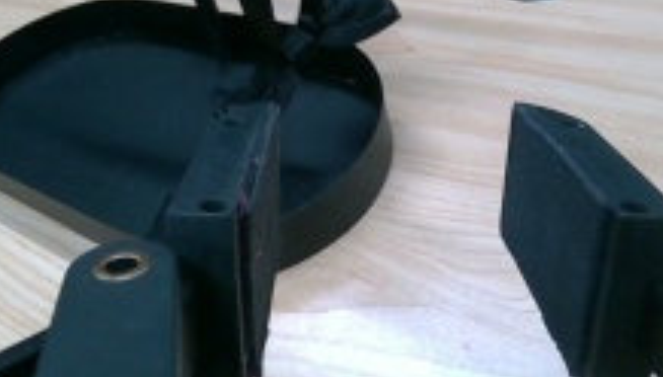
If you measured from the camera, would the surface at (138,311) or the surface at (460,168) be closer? the surface at (138,311)
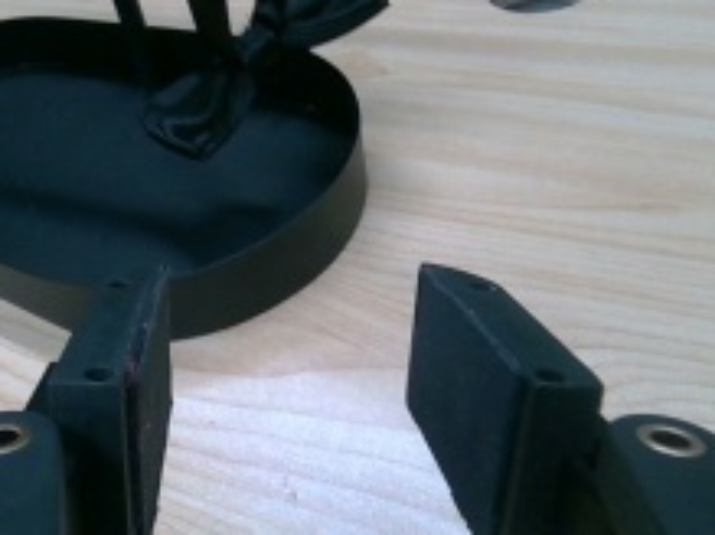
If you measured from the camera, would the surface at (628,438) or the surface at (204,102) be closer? the surface at (628,438)
